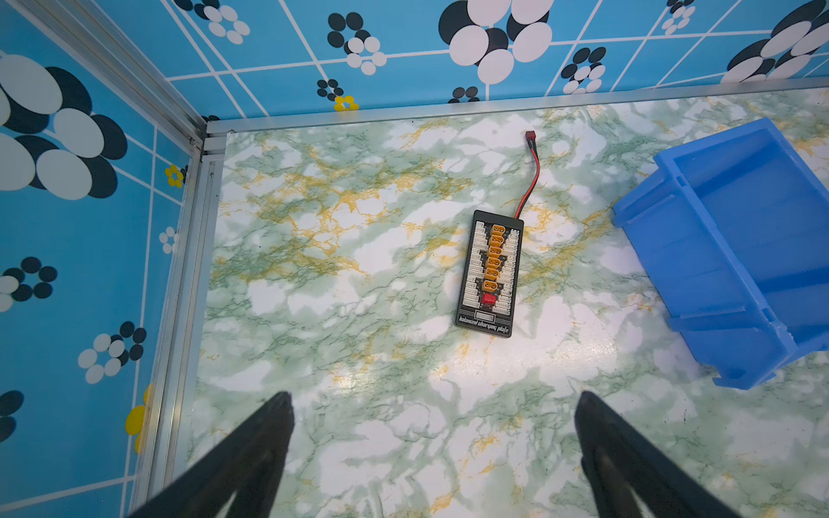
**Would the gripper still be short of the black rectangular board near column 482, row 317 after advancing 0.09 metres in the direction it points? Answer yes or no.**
yes

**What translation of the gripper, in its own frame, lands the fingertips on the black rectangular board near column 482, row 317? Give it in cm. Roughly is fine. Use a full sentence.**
Using the gripper's own axes, the move from the fingertips to the black rectangular board near column 482, row 317 is 7 centimetres right, 14 centimetres down and 21 centimetres forward.

